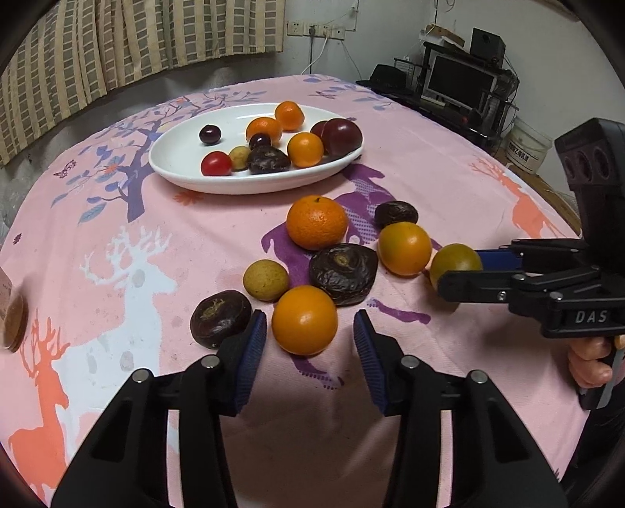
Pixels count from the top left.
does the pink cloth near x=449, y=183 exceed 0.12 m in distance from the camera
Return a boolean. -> True
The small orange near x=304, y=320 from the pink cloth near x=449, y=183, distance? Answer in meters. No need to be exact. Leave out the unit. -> 0.26
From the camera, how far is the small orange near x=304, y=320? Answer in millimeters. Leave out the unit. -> 114
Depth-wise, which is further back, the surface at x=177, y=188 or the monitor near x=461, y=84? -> monitor near x=461, y=84
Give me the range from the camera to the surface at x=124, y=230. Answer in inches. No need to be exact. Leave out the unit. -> 7
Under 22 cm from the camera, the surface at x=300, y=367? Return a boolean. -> True
